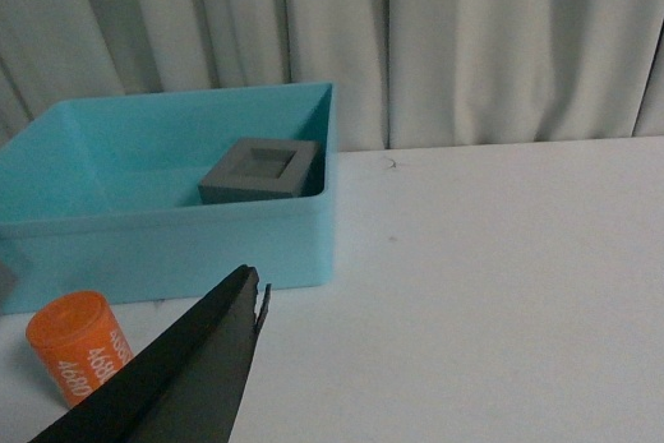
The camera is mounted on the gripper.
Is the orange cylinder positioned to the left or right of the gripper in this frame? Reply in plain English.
For alignment with the orange cylinder, the direction of travel is left.
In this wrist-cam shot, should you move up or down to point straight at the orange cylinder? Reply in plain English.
The gripper, to aim squarely at the orange cylinder, must move in the image down.
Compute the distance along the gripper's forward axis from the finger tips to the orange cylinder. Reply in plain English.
The gripper's remaining advance to be level with the orange cylinder is 13.7 cm.
